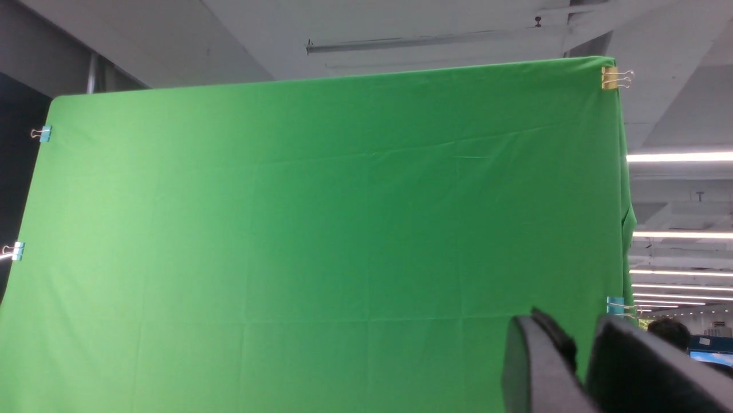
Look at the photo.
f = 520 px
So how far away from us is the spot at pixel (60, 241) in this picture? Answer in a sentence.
The scene depth at the spot at pixel (60, 241) is 82.1 centimeters.
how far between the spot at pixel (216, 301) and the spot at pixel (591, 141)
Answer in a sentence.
The segment joining the spot at pixel (216, 301) and the spot at pixel (591, 141) has a length of 54.2 centimeters.
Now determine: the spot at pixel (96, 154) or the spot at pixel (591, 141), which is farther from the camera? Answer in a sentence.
From the camera's viewpoint, the farther of the spot at pixel (96, 154) and the spot at pixel (591, 141) is the spot at pixel (96, 154).
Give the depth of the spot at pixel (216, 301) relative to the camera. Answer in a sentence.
The spot at pixel (216, 301) sits 73.8 centimeters from the camera.
